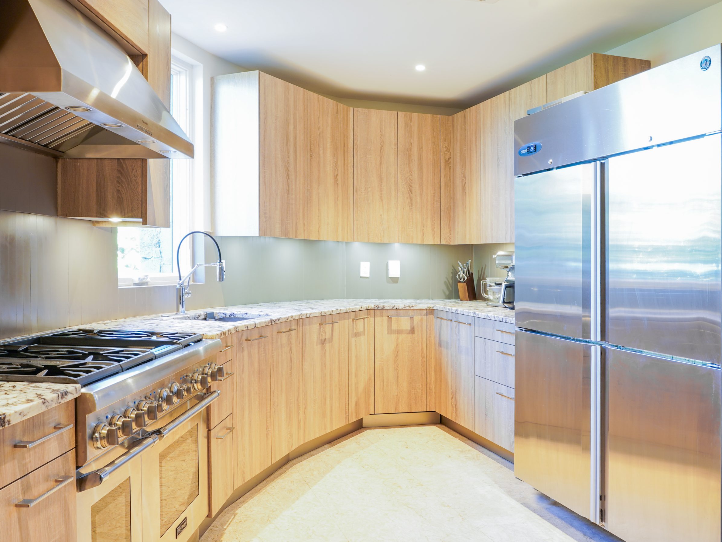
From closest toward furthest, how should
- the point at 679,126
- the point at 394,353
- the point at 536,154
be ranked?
the point at 679,126 < the point at 536,154 < the point at 394,353

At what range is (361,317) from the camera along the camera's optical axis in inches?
168

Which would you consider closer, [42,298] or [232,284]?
[42,298]

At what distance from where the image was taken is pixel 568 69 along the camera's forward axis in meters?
3.49

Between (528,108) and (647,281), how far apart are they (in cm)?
189

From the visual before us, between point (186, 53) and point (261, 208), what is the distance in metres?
1.04

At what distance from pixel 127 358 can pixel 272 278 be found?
2.48 m

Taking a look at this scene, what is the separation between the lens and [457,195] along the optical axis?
15.5ft

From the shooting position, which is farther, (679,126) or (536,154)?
(536,154)

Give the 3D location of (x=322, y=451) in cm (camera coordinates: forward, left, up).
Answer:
(398, 24, -115)

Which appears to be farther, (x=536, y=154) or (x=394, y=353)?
(x=394, y=353)

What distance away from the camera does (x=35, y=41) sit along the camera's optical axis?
5.54ft

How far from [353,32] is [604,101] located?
160cm

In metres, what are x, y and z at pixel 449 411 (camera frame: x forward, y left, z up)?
(4.31, -0.62, -0.98)

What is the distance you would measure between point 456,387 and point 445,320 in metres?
0.46

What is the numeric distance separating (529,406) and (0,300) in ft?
7.83

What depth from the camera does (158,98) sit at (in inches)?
93.9

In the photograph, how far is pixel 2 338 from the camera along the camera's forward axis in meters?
2.29

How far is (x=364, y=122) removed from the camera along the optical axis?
183 inches

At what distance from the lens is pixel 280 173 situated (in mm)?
3954

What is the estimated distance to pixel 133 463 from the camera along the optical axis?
6.49 feet

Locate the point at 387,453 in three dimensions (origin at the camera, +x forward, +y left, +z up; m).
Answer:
(3.89, -0.17, -1.14)

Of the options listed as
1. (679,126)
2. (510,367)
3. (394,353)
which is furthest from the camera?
(394,353)
